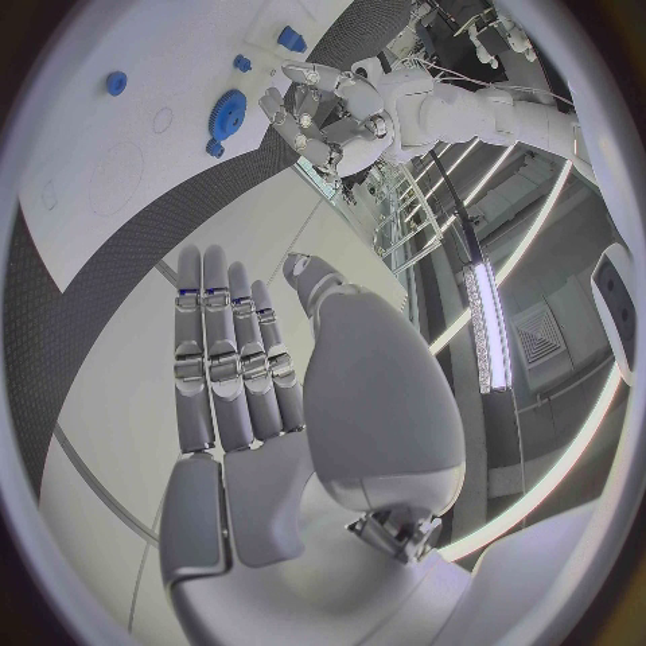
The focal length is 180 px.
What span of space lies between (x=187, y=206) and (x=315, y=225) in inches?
27.44

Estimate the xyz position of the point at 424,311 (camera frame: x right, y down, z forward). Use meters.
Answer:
(1.202, -0.095, 1.833)

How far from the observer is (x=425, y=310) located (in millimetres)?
1848

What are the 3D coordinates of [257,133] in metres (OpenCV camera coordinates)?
(-0.114, -0.286, 0.261)

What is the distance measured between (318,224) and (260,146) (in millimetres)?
574

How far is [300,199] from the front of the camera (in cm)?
82.3

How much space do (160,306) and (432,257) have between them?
2.63m

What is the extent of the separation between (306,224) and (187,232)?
639mm

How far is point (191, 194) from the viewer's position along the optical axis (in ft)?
0.74

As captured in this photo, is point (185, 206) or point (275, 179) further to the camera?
point (275, 179)

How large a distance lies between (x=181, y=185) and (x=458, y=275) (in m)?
2.33

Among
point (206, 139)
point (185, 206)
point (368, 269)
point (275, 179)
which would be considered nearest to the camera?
point (206, 139)

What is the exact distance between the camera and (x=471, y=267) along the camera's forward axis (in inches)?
18.64

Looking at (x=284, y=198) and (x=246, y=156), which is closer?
(x=246, y=156)

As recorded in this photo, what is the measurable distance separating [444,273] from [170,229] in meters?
2.38

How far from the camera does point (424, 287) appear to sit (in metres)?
1.97

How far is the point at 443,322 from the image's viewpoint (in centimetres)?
164.7

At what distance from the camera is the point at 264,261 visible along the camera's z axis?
81.2 cm

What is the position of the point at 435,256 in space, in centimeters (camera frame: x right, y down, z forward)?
(151.5, -67.9, 198.9)

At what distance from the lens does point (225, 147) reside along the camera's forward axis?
0.709ft

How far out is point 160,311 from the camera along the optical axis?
0.56 m

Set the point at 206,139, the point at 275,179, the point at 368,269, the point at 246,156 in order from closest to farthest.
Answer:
the point at 206,139 < the point at 246,156 < the point at 275,179 < the point at 368,269

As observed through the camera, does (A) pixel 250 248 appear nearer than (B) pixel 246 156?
No
